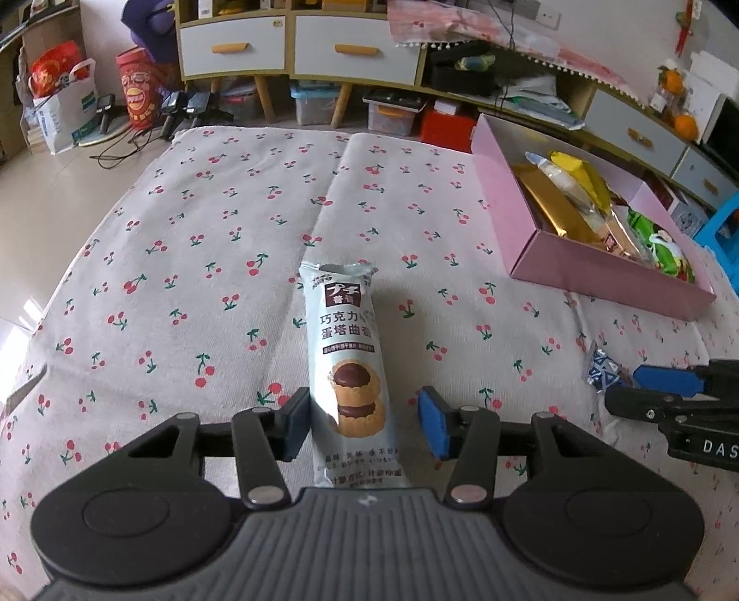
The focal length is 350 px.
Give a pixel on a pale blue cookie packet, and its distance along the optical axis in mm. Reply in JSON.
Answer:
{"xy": [347, 370], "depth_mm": 129}

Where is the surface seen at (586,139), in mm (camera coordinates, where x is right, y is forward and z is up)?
(721, 851, 572)

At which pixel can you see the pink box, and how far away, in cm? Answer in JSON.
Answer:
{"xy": [600, 277], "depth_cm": 21.4}

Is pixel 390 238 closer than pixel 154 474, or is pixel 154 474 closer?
pixel 154 474

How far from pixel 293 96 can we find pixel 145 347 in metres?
1.05

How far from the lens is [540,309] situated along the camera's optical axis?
0.21 m

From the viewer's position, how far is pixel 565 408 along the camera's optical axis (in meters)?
0.17

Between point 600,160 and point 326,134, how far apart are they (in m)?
0.32

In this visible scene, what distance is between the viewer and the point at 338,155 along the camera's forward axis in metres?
0.30

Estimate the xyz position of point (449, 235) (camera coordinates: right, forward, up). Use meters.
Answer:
(0.062, 0.246, 0.059)

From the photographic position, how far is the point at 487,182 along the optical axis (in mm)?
281

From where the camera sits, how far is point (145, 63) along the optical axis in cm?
77.9

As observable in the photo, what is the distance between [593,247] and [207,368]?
0.822 feet

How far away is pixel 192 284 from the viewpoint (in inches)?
7.83

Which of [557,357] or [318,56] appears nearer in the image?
[557,357]

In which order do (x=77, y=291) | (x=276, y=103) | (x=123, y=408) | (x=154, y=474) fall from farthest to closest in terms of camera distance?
(x=276, y=103), (x=77, y=291), (x=123, y=408), (x=154, y=474)

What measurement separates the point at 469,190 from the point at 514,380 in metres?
0.18

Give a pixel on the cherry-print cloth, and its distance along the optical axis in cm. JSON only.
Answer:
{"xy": [184, 277], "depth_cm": 20.2}

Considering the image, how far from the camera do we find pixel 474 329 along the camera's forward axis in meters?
0.20

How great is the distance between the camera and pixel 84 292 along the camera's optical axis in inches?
7.26
